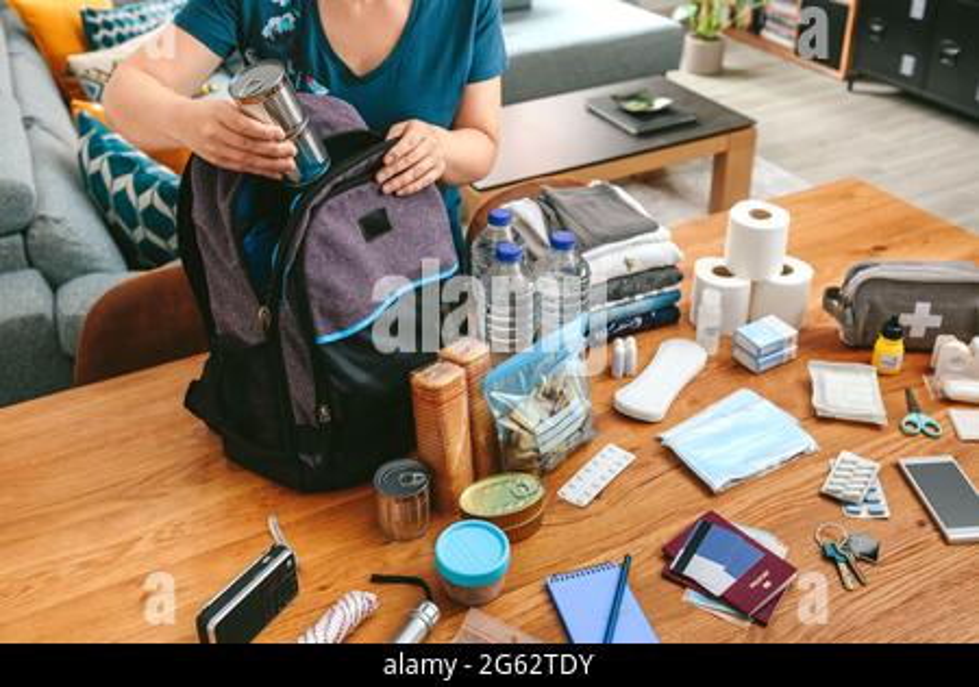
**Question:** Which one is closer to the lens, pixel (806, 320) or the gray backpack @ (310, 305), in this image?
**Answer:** gray backpack @ (310, 305)

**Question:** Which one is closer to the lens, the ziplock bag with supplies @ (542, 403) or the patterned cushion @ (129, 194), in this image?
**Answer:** ziplock bag with supplies

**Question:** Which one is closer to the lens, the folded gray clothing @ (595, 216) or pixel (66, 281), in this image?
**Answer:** folded gray clothing @ (595, 216)

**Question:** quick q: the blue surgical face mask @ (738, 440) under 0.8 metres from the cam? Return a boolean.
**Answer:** false

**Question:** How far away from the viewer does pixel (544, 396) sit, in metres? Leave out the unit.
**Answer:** 1.64

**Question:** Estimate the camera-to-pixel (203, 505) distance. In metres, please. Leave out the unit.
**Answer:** 1.63

